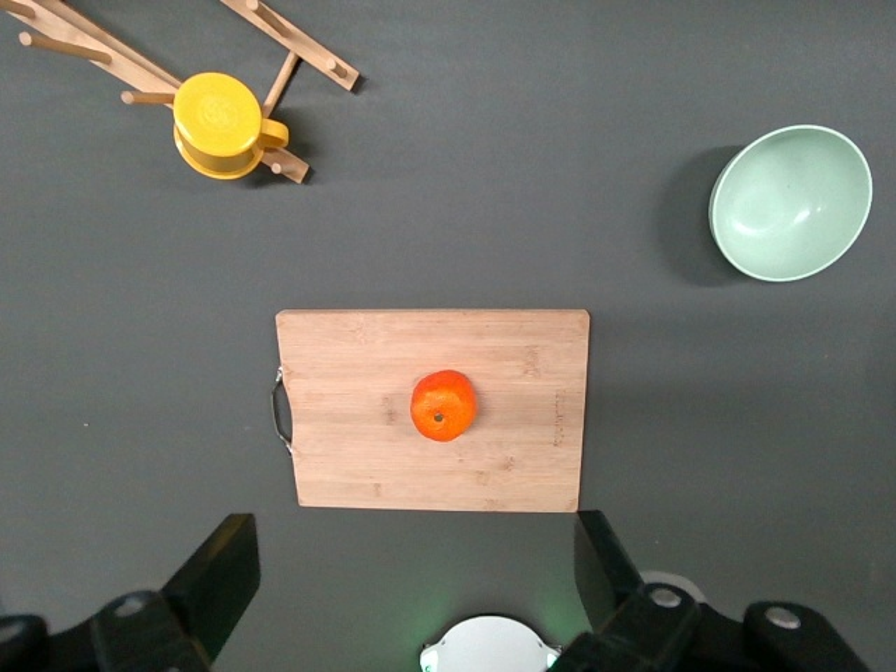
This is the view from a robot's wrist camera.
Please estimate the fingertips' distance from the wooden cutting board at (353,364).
About 44 centimeters.
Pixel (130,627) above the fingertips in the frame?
No.
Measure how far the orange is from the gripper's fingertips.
The gap is 37 centimeters.
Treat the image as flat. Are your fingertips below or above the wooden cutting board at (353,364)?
In the image, the fingertips are below the wooden cutting board at (353,364).
